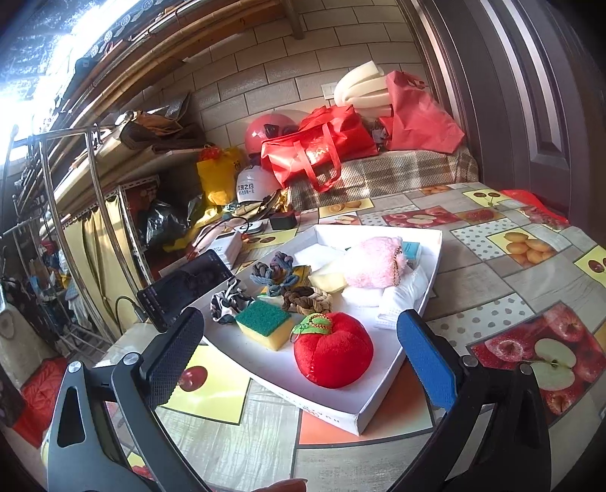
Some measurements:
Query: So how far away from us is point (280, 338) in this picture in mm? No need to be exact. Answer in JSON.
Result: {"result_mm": 229}
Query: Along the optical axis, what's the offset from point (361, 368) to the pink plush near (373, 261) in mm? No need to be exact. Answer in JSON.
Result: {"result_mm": 62}
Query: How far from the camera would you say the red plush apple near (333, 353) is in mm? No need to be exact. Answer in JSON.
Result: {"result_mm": 157}
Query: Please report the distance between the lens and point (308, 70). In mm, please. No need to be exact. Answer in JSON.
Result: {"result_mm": 902}
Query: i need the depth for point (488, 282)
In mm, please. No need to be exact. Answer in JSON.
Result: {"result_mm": 224}
